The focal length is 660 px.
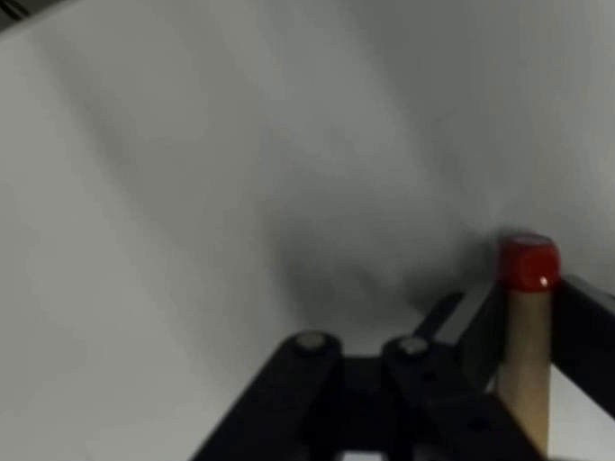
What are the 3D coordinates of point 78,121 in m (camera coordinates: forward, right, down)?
(0.157, -0.050, -0.024)

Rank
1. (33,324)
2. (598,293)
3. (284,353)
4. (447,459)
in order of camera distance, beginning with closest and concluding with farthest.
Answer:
1. (447,459)
2. (284,353)
3. (598,293)
4. (33,324)

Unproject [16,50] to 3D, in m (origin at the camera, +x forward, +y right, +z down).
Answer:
(0.155, -0.062, -0.039)

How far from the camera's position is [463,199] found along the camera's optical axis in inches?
6.13

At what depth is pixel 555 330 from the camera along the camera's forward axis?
0.16 m

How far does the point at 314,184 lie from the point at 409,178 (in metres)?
0.02

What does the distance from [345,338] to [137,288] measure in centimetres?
5.1

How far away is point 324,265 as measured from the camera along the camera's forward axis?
0.530 feet

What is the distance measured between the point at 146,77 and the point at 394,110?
0.183 ft

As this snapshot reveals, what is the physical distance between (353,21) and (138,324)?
8.8 centimetres

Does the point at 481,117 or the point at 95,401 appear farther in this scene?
the point at 95,401

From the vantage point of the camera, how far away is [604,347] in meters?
0.13

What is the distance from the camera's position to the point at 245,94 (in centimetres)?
15.4

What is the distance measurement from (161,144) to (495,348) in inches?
3.45

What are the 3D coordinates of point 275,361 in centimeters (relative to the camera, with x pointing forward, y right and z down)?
(12.2, -0.5, 2.4)

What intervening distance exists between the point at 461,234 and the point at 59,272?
0.10 meters

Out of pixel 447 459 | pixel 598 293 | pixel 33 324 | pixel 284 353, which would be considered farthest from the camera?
pixel 33 324

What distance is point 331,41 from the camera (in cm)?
15.0

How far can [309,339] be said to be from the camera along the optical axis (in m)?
0.13

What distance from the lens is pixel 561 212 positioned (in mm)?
155

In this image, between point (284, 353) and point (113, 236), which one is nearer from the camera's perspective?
point (284, 353)

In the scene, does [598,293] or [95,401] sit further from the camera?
[95,401]

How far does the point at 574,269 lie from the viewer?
0.518 feet
